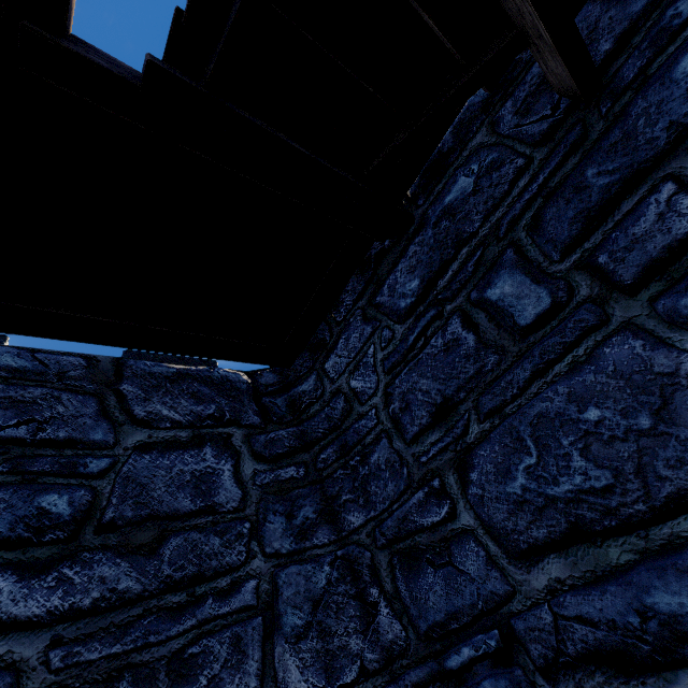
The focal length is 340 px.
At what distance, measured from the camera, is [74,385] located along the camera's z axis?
91.6 inches

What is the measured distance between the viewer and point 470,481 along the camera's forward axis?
6.19 feet

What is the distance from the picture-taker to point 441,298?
222cm

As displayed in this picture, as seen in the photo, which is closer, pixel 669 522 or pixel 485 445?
pixel 669 522

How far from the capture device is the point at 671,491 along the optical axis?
4.22ft

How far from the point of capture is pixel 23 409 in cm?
205

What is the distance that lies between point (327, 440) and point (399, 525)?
87 centimetres

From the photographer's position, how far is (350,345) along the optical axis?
112 inches

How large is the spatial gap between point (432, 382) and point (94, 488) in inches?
81.5

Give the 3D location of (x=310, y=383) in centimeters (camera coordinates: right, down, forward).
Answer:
(-31, 36, 316)

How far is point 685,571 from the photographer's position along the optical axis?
4.04ft

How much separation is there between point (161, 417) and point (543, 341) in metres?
2.50

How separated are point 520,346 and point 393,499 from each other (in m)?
1.26

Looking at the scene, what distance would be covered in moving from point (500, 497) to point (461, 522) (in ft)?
0.94

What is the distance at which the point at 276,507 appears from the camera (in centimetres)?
246

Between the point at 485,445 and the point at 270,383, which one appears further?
the point at 270,383

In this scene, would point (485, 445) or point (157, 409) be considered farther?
point (157, 409)

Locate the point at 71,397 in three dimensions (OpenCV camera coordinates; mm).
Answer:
(-1787, 349, 2256)

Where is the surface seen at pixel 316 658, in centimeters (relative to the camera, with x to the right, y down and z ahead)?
(-15, 175, 192)

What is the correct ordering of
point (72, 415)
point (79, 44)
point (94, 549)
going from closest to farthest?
point (79, 44)
point (94, 549)
point (72, 415)

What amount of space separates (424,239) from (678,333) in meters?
1.47

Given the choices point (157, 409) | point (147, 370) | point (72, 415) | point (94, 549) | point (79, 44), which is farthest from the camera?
point (147, 370)

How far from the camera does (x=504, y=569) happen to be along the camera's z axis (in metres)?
1.69
